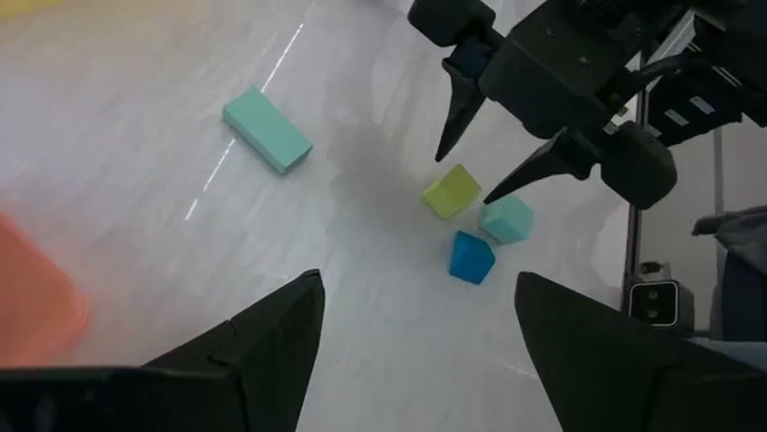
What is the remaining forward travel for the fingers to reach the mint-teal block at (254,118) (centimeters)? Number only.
17.8
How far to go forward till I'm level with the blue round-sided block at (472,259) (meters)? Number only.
0.185
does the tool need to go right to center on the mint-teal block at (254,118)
Nope.
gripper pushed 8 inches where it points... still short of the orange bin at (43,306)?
Nope.
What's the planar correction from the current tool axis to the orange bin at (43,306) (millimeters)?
197 to the left and 60 down
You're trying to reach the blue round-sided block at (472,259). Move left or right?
right
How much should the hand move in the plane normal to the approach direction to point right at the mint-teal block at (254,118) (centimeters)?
10.2 to the left and 3.0 up
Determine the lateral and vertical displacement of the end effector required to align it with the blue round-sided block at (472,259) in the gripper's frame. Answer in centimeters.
5.8 to the right and 8.1 down
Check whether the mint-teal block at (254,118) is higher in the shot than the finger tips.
Yep.
